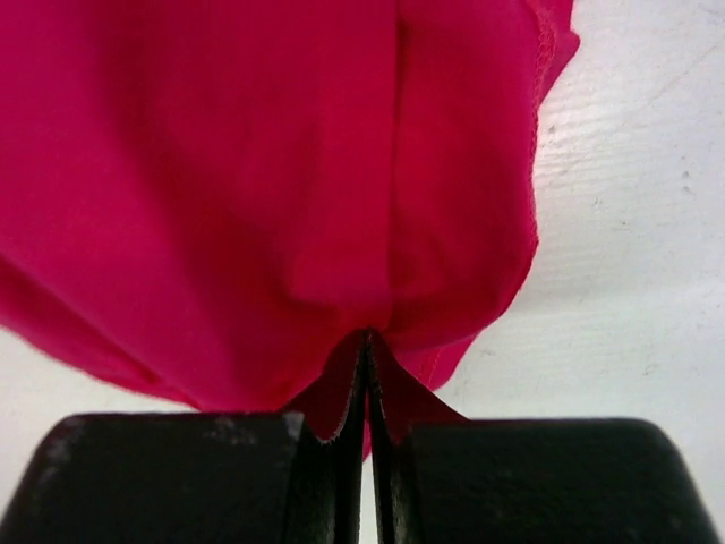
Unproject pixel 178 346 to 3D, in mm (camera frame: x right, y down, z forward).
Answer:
(-58, 20, 134)

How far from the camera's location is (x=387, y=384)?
0.098m

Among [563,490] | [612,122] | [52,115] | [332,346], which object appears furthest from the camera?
[332,346]

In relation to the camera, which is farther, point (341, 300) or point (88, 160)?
point (341, 300)

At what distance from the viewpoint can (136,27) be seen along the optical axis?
0.100 meters

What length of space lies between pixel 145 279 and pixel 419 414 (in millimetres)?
86

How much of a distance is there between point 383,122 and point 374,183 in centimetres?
1.6

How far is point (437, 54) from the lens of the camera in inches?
4.09

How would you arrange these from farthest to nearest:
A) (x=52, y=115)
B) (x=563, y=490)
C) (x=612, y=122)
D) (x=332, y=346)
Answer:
(x=332, y=346) → (x=612, y=122) → (x=52, y=115) → (x=563, y=490)

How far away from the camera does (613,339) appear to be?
0.164m

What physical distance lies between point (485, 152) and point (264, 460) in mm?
101

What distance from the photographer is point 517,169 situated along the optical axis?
0.381ft

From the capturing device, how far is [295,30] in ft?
0.336

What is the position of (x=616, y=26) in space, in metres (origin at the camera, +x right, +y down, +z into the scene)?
(0.062, -0.063, 0.110)

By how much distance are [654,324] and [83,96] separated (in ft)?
0.618

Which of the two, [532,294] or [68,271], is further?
[532,294]

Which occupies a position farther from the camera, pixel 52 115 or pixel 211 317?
pixel 211 317

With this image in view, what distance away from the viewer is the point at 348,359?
0.117 meters

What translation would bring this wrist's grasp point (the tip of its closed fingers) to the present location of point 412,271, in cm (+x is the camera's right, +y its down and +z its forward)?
(1.4, -2.0, -1.4)

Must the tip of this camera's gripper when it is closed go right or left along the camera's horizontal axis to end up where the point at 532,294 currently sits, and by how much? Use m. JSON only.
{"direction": "right", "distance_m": 0.057}

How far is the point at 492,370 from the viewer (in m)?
0.173

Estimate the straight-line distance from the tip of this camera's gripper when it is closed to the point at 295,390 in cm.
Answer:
3.3

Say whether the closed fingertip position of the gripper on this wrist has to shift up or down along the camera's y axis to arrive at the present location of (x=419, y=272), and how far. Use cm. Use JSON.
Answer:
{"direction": "up", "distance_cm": 2.0}

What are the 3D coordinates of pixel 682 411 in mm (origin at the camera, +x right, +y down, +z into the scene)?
(130, 55, 184)

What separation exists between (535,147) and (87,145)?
0.380 ft

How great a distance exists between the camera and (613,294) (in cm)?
15.3

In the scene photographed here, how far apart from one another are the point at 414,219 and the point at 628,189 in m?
0.066
